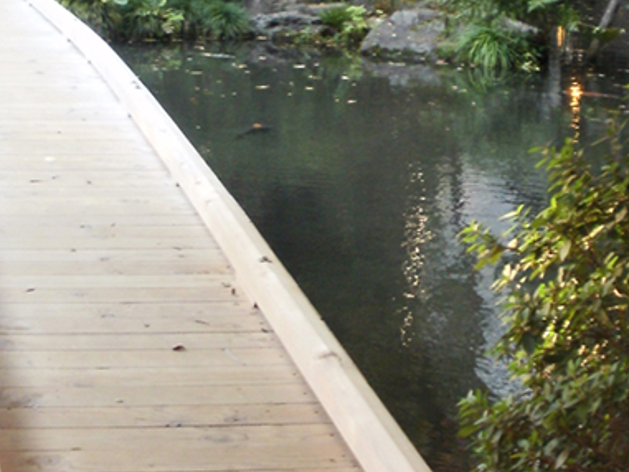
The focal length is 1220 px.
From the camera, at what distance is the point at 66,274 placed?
498 centimetres

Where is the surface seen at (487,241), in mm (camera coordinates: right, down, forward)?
(484, 15, 3397)

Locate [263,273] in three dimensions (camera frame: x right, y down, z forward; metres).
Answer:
(-0.20, 0.14, 4.72)

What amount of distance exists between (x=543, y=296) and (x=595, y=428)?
38cm

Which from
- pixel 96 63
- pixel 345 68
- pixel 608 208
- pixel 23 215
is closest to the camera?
pixel 608 208

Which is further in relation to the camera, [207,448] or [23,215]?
[23,215]

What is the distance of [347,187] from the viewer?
8.38 m

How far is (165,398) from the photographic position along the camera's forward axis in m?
4.05

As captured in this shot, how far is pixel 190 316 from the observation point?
185 inches

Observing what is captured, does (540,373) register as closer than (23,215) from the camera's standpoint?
Yes

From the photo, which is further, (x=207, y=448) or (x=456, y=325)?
(x=456, y=325)

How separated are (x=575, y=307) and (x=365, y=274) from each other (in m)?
3.51

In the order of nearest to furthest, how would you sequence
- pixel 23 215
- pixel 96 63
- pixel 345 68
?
pixel 23 215 → pixel 96 63 → pixel 345 68

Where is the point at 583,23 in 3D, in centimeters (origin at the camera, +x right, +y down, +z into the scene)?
(342, -269, 1525)

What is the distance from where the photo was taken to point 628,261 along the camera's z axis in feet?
11.0

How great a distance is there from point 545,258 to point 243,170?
534 centimetres

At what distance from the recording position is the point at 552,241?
11.2ft

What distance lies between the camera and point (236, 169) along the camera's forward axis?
8677mm

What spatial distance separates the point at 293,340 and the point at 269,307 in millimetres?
290

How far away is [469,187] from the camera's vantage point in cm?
848

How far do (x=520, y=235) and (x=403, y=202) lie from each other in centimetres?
446

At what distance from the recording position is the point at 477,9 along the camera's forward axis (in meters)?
13.4

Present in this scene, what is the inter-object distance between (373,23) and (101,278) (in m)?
9.54
